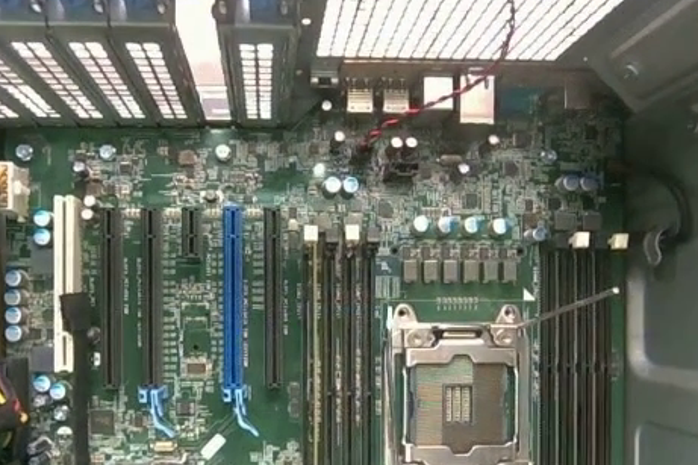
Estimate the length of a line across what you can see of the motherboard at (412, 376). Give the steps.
Physical size ≈ 31.0 cm
Endpoints: (33, 409), (622, 359)
Size in pixels = √((622 - 33)² + (409 - 359)²) = 591 px
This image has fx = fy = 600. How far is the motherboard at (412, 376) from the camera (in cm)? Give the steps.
Depth = focal length × physical size / size in pixels = 600 × 31.0 / 591 = 31.5 cm
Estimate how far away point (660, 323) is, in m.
0.298
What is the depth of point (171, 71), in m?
0.237
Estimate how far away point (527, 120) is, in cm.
31.6
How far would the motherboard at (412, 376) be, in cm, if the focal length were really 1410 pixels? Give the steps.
Depth = focal length × physical size / size in pixels = 1410 × 31.0 / 591 = 74.0 cm
